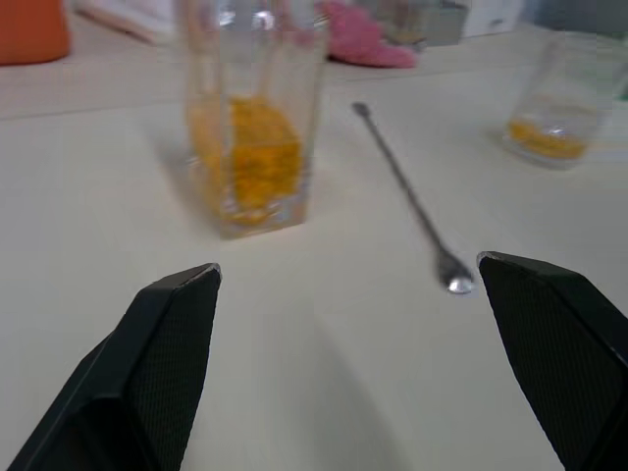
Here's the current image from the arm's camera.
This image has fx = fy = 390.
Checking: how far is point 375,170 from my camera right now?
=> That's 11.4 inches.
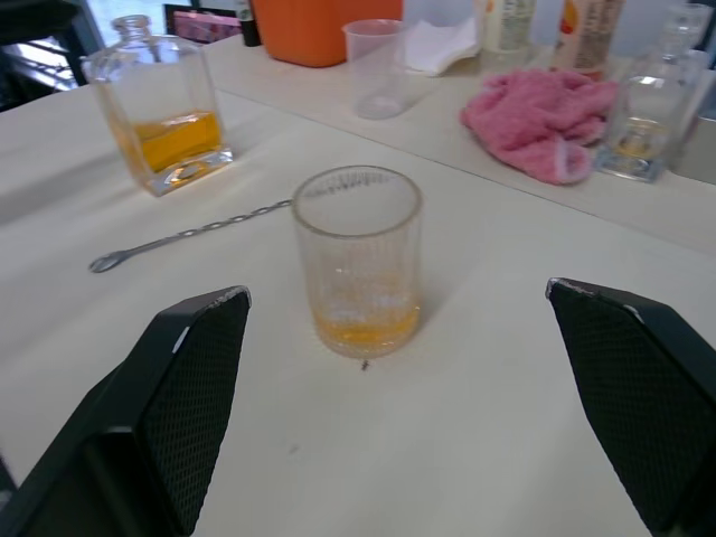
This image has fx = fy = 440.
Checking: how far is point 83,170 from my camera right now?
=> That's 18.2 inches.
